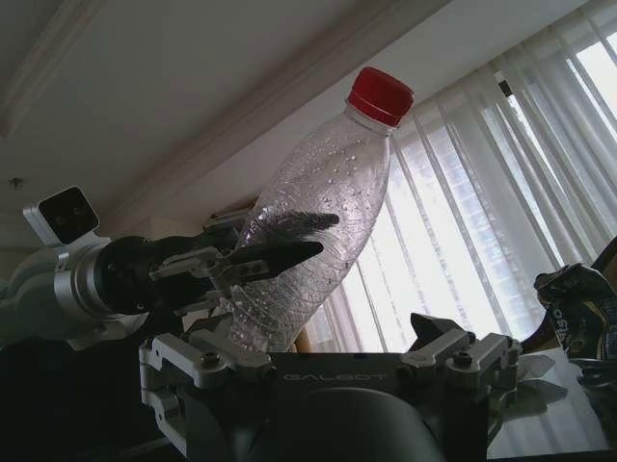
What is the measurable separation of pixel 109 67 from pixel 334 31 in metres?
1.151

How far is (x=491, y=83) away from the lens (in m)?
2.437

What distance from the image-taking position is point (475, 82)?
2.489 m

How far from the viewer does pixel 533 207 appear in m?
2.213

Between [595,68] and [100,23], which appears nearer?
[100,23]

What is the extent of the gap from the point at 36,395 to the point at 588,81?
3.589m

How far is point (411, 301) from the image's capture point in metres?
2.540

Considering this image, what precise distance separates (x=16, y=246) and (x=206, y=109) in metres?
1.830

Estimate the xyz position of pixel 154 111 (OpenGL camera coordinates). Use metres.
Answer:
(-0.872, 0.716, -2.192)

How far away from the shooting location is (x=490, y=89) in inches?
95.92

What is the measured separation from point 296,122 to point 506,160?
1.322m

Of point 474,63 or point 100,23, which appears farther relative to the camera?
point 474,63

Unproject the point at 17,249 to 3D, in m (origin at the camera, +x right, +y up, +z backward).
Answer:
(-2.155, -0.124, -2.813)

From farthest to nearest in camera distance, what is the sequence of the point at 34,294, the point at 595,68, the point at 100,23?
the point at 595,68
the point at 100,23
the point at 34,294

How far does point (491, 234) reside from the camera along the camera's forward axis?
2.317m

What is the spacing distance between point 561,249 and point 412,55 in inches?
53.73

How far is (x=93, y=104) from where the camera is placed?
6.602ft

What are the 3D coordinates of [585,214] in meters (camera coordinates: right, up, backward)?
(1.556, 0.107, -2.066)

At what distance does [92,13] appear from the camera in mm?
1571

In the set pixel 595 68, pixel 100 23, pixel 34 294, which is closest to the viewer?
pixel 34 294

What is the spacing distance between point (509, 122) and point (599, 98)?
45.2 centimetres

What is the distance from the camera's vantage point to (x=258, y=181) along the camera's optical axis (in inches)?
112.96

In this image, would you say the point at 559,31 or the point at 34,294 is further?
the point at 559,31
